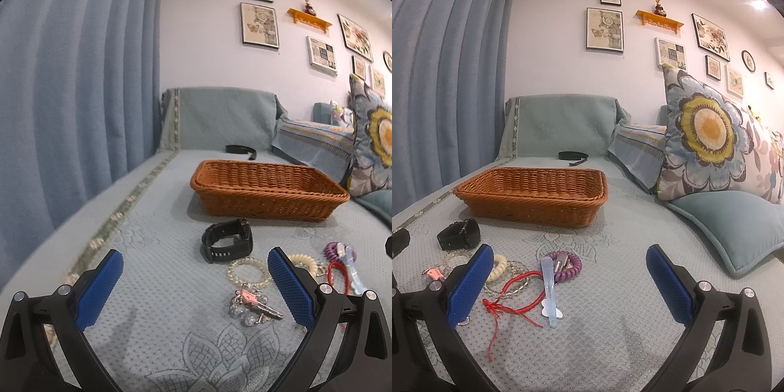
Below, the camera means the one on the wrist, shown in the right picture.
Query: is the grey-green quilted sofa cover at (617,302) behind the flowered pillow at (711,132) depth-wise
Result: No.
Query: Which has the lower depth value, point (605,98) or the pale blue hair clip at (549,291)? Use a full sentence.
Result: The nearer to the camera, of point (605,98) and the pale blue hair clip at (549,291), is the pale blue hair clip at (549,291).
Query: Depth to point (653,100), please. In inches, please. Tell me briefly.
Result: The distance between the lens and point (653,100) is 51.8 in.
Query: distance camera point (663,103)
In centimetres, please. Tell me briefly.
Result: The z-distance from the camera to point (663,103) is 132.7 cm.
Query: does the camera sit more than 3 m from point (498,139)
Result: No.
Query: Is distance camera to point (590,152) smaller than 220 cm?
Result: Yes.
